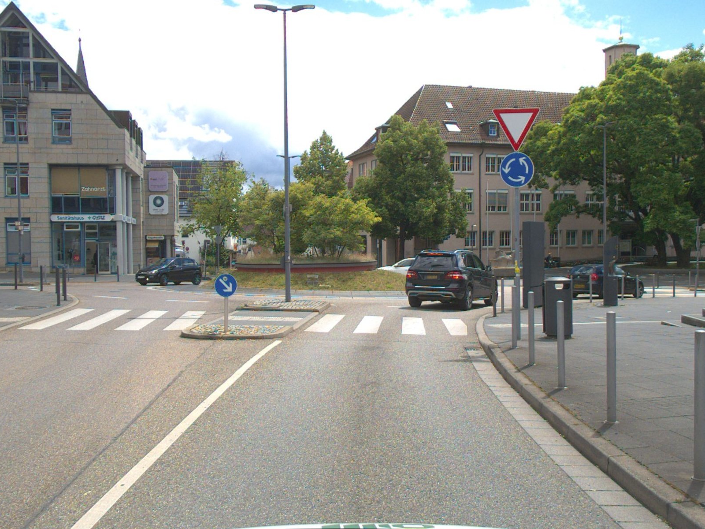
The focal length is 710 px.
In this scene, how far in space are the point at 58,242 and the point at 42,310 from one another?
3223cm

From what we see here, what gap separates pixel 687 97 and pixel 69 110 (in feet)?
141

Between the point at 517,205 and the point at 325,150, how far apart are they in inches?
881

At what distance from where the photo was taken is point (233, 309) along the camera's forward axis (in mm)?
19696

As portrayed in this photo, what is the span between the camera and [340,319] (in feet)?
57.3

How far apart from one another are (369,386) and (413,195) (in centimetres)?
4764

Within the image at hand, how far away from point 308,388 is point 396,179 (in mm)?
52525

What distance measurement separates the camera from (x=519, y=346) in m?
11.2

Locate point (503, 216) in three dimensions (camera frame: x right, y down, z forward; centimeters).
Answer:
(1463, -441, 6929)

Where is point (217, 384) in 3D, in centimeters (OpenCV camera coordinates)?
(-164, 140, 867)

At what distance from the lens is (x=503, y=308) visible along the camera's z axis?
892 inches

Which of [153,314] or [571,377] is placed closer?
[571,377]

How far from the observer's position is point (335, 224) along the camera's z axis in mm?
32553

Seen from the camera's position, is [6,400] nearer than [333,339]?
Yes

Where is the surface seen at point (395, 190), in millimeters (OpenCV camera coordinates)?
(3413, -5632, 56985)

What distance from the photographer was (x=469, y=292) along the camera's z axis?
21.9 meters

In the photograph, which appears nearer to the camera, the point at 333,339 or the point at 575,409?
the point at 575,409

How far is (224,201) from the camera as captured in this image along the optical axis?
5724 cm

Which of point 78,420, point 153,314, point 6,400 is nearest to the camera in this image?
point 78,420

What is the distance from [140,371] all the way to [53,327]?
21.5ft

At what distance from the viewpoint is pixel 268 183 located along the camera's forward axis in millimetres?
34157

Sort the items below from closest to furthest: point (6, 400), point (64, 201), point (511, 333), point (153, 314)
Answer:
point (6, 400)
point (511, 333)
point (153, 314)
point (64, 201)

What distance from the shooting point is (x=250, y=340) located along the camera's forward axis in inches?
503
